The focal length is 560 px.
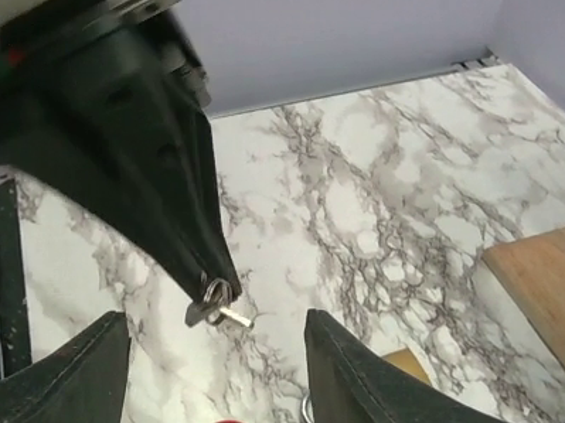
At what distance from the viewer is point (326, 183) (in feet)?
2.15

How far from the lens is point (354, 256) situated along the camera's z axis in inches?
23.02

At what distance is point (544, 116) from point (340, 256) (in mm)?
382

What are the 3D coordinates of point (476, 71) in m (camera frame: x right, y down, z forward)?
(0.277, -0.200, 0.836)

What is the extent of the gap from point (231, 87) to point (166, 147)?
0.61 meters

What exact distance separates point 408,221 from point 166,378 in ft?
1.02

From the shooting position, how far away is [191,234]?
202mm

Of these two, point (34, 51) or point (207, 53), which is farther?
point (207, 53)

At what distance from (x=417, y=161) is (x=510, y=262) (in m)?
0.17

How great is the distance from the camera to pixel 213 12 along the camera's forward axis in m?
0.68

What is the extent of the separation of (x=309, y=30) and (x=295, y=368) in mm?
461

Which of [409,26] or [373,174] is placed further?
[409,26]

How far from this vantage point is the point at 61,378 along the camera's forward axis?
0.09 m

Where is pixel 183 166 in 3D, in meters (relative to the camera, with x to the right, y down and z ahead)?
(-0.033, -0.015, 0.185)

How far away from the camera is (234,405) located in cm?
46.3

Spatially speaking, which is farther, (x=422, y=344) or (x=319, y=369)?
(x=422, y=344)

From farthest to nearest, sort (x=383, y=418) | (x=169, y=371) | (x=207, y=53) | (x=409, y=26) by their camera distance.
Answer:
1. (x=409, y=26)
2. (x=207, y=53)
3. (x=169, y=371)
4. (x=383, y=418)

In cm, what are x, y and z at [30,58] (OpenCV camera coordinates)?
(-6.6, -4.0, 14.3)

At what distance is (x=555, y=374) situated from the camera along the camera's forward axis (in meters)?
0.51

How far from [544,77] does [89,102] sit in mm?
809

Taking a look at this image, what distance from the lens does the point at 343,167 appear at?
67.7 centimetres

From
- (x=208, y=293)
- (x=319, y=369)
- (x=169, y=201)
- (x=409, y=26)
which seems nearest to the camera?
(x=319, y=369)

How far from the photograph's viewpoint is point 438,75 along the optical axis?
0.82 metres
